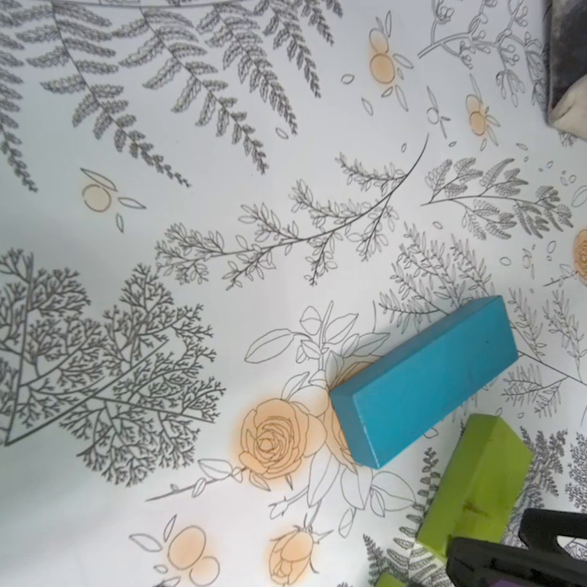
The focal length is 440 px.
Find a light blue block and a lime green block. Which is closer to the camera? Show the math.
Light blue block: at (398, 397), depth: about 16.2 cm
Lime green block: at (485, 474), depth: about 18.4 cm
Comparison: 16.2 < 18.4
Closer to the camera: light blue block
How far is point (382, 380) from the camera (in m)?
0.158
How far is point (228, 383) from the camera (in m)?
0.145
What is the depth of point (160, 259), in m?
0.135
